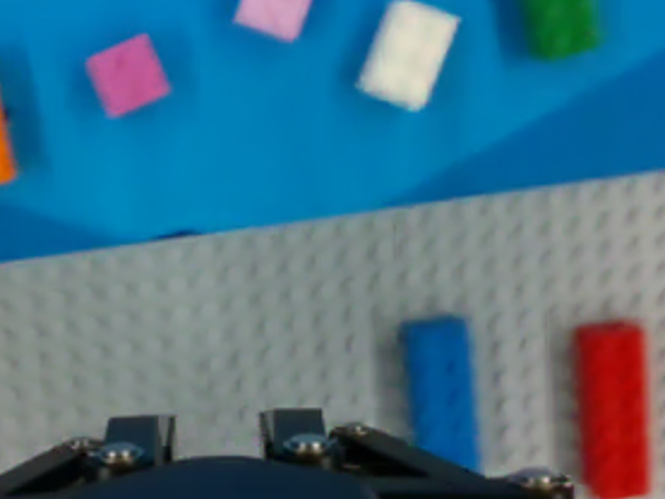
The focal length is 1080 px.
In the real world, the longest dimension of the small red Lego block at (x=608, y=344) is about 5 centimetres.
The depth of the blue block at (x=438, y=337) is 29 centimetres.
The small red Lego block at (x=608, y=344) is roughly 2 centimetres across.
